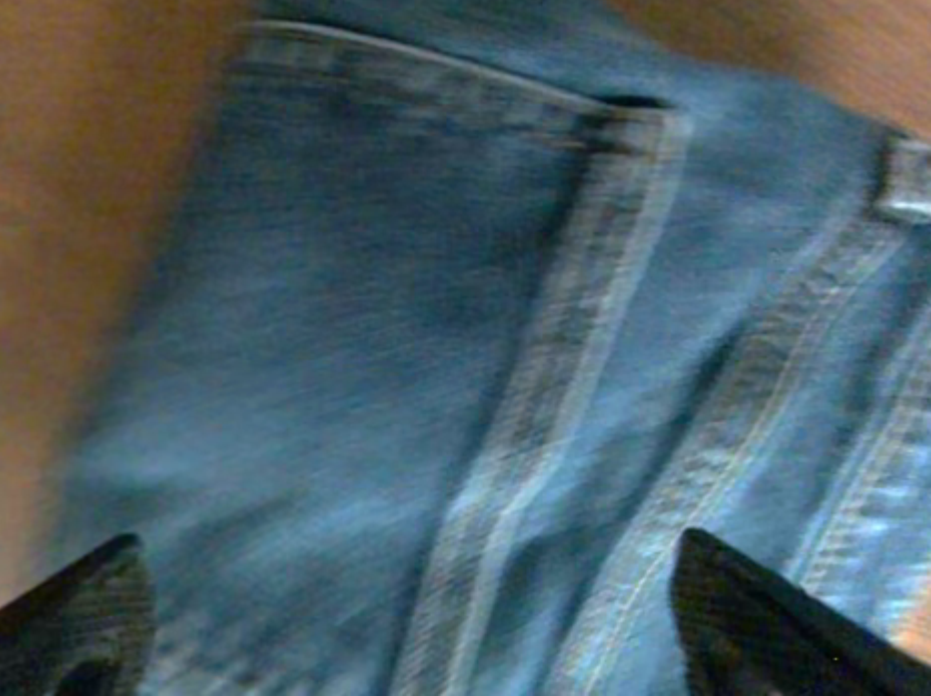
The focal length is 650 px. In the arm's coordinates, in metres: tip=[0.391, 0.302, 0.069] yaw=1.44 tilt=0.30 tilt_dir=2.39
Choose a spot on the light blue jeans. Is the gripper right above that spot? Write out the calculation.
Light blue jeans: pixel (581, 303)
Where the gripper would land: (362, 407)
Offset right in the image ≈ 0.058 m
Offset up in the image ≈ 0.026 m
Image right, in the arm's axes = (cos(yaw), sin(yaw)) = (cos(1.44), sin(1.44)) = (0.130, 0.991)
Image up, in the arm's axes = (-sin(yaw), cos(yaw)) = (-0.991, 0.130)
Move = offset right × image right + offset up × image up = 0.058 × (0.130, 0.991) + 0.026 × (-0.991, 0.130) = (-0.018, 0.061) m
Goal = tip + move = (0.391, 0.302) + (-0.018, 0.061) = (0.373, 0.363) m
Distance to move = √((-0.018)² + 0.061²) = 0.064 m
Lined up (within 0.02 m)? 0.064 ≥ 0.02, so no
